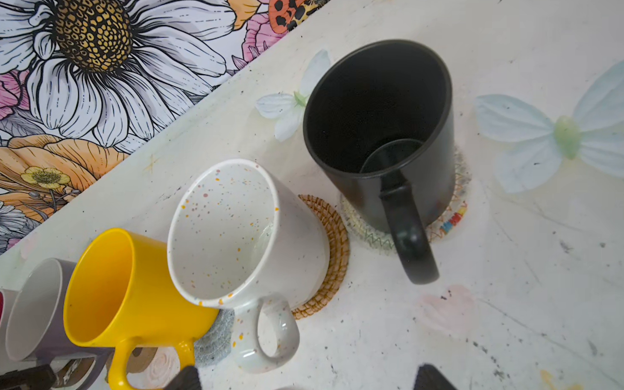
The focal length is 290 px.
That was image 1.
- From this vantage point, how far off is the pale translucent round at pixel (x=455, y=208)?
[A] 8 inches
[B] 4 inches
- [A]
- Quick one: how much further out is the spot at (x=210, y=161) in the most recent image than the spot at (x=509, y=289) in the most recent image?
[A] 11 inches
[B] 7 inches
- [B]
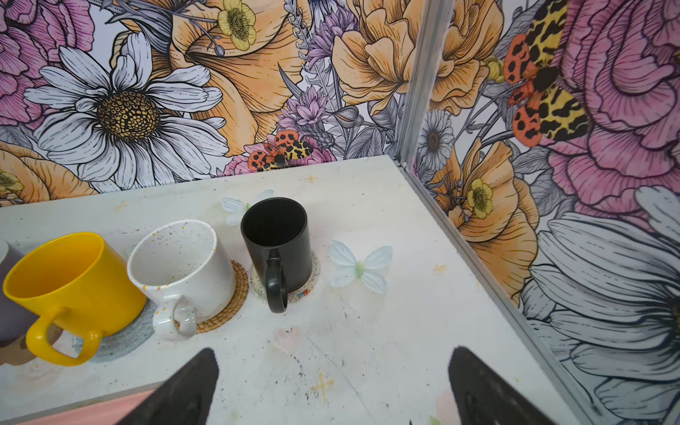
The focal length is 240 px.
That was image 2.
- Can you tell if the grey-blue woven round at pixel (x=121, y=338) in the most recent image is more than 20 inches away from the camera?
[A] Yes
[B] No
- [B]
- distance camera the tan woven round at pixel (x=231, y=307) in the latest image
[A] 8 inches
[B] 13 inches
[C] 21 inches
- [B]
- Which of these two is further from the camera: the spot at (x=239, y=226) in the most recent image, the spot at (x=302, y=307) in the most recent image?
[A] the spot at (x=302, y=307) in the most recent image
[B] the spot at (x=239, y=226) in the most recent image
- [B]
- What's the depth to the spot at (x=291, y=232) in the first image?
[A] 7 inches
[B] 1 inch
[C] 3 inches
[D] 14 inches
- [A]
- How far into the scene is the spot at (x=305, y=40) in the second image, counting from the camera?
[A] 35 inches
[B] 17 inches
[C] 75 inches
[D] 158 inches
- [B]
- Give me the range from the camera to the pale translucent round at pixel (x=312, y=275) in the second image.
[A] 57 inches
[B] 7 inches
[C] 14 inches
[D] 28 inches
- [C]
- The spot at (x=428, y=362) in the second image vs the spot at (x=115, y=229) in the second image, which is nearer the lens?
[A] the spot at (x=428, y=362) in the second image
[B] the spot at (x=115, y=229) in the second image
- [A]
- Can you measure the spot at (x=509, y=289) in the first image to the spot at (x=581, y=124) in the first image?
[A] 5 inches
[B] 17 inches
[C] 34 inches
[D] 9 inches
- [A]
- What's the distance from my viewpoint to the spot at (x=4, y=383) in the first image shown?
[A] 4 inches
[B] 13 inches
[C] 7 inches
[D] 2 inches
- [C]
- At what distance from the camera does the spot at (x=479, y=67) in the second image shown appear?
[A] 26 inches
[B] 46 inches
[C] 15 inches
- [C]
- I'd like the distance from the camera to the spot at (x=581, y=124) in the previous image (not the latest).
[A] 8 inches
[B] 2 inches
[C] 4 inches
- [A]
